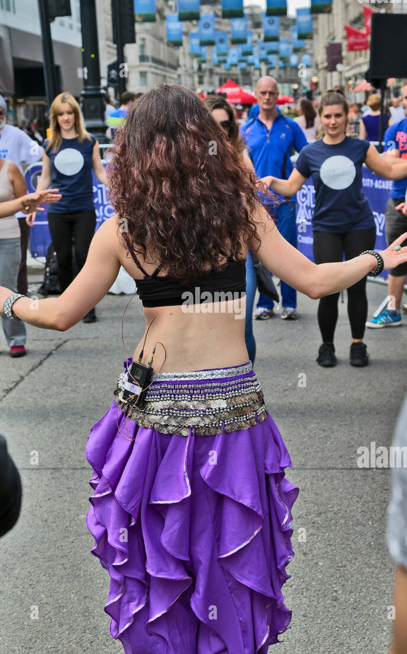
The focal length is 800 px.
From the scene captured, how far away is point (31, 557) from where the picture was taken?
3.63 meters

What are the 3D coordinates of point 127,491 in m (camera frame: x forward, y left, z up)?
(2.37, 0.22, -0.49)

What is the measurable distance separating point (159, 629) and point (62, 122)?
226 inches

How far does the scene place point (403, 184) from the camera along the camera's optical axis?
7145 mm

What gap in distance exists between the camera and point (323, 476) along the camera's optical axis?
4.35 meters

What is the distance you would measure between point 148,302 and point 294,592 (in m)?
1.50

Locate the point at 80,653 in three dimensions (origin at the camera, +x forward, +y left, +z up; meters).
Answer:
(2.90, 0.45, -1.18)

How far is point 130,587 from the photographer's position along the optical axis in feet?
7.96

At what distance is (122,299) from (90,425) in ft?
13.4

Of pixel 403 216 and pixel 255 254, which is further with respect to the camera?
pixel 403 216

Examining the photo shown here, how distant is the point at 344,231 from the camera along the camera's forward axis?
6112 millimetres

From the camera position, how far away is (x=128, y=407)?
2.52 m

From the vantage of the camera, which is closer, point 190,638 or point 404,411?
point 404,411

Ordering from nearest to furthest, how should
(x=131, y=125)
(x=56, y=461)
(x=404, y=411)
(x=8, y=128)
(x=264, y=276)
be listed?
(x=404, y=411) → (x=131, y=125) → (x=56, y=461) → (x=264, y=276) → (x=8, y=128)

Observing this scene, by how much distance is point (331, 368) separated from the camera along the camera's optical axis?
635 centimetres

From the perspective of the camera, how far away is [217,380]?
2.44 metres

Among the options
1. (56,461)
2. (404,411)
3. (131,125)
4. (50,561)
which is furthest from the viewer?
(56,461)

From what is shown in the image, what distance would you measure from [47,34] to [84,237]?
15.4 ft

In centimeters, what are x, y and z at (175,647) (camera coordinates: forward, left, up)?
(241, 9, -97)

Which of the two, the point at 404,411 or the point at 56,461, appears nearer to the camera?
the point at 404,411

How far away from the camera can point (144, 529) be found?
2.39 m

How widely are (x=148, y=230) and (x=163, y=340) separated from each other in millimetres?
353

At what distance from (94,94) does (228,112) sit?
6.24 m
